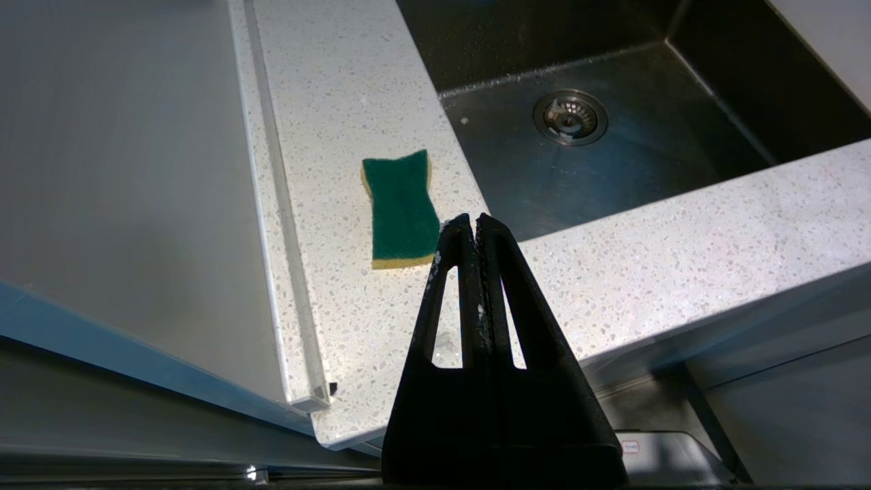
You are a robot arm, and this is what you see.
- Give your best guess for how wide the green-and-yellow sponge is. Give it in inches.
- 2.0 in.
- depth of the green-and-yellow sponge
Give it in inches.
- 14.2 in.
